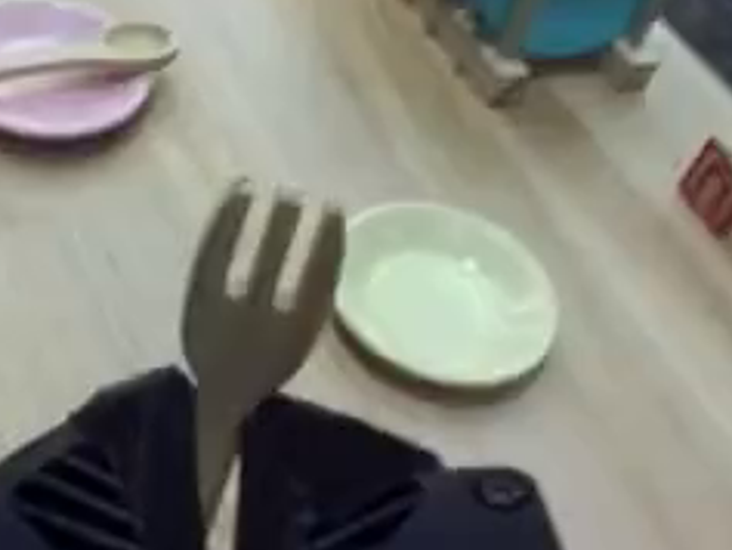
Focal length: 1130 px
Q: Check whether the distance from the camera to the small pale wooden fork @ (251,319) is below 4 inches. Return JSON.
A: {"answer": false}
Q: Estimate the distance from the camera to the surface at (554,88). Measure in inches. Return JSON.
A: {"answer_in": 19.7}
Q: So how far away from us is the surface at (665,499) in this picture? Measure in inches. Return JSON.
A: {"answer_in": 14.4}
Q: For my depth test, please say which of the surface at (677,180) and the surface at (650,483) is the farther object. Return JSON.
A: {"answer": "surface at (677,180)"}
Q: What's the depth of the surface at (369,165) in this frame? Measure in inches. Return JSON.
A: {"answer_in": 17.1}
Q: what is distance of the surface at (681,54) to the camera
Measure in inches. Return JSON.
A: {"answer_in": 21.4}
Q: How far does the camera sit from the surface at (72,211)? Measure in inches. Return JSON.
A: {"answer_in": 14.9}
Q: Estimate the true distance between the small pale wooden fork @ (251,319) and the surface at (677,180). Measure in inches. Return JSON.
A: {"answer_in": 12.4}
